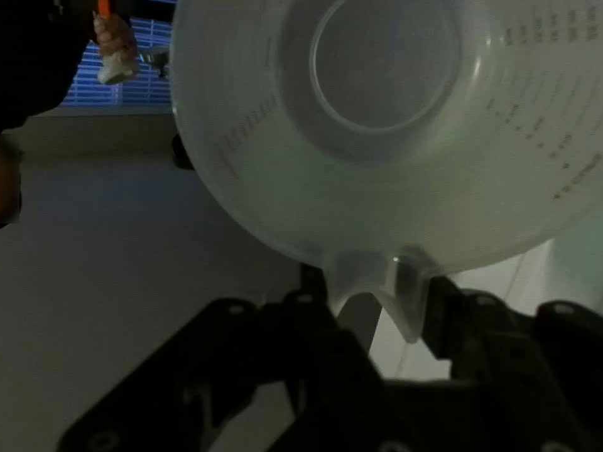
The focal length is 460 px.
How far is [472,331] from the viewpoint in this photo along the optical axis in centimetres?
10.7

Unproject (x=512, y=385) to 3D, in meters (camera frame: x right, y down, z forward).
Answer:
(0.039, 0.029, 0.087)

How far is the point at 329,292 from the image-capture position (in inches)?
5.73

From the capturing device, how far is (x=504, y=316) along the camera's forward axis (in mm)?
118

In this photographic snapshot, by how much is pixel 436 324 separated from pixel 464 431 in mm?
56

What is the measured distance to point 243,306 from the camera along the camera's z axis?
11.9 cm

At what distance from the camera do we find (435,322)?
0.456 ft

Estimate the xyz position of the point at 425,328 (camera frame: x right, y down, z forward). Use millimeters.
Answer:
(39, 32, 146)

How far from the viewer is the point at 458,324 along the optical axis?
120 mm

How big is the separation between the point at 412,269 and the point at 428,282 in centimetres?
1.1

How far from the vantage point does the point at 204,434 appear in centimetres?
9.5

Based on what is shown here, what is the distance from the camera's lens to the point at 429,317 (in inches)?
5.62

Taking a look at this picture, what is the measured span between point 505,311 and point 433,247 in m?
0.052

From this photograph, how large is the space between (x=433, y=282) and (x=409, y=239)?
3.7 cm

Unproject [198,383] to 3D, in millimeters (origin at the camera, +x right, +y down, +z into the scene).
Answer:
(-21, 33, 94)

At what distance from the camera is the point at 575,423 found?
7.7 centimetres
